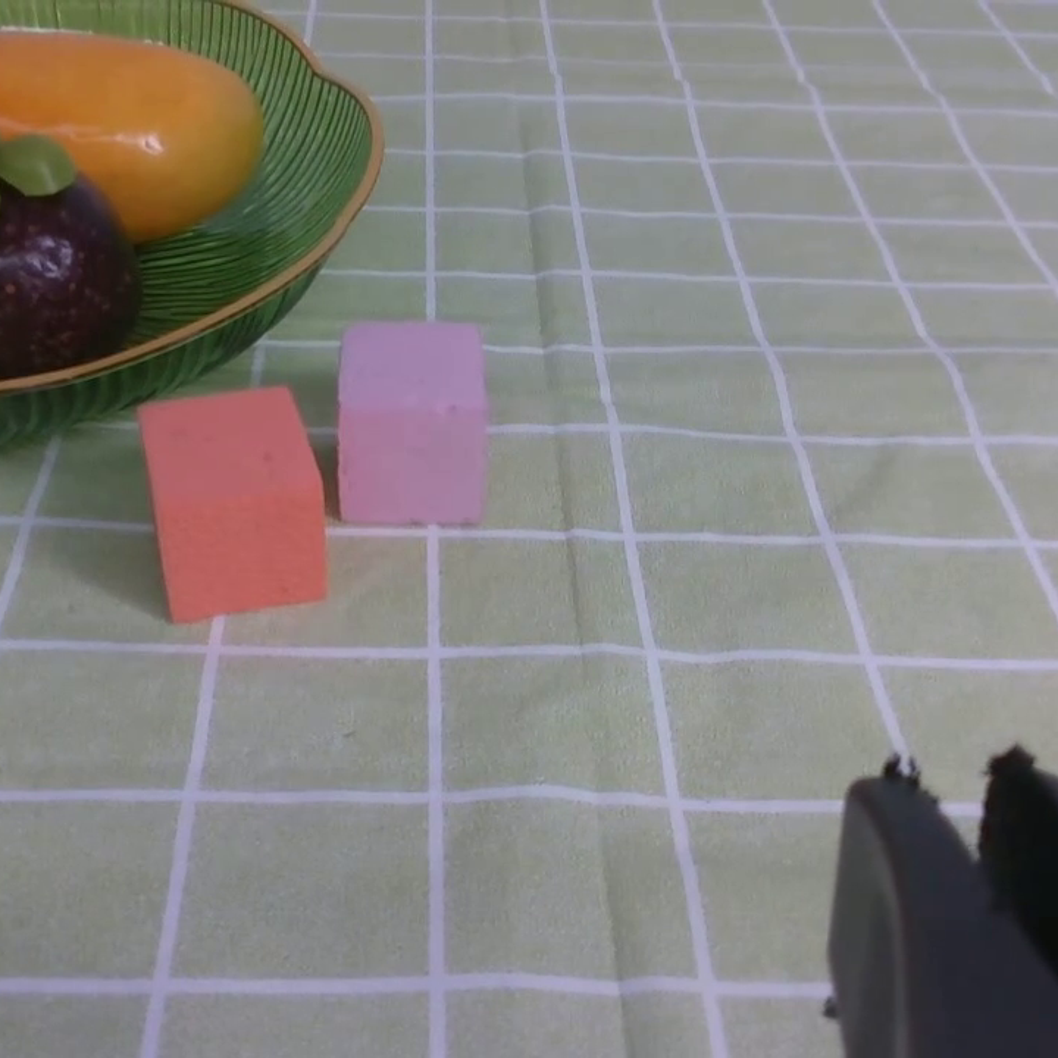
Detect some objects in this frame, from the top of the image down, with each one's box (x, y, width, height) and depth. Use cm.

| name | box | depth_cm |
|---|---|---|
| pink block | [338, 322, 151, 203] | 29.7 |
| red block | [137, 386, 191, 237] | 27.7 |

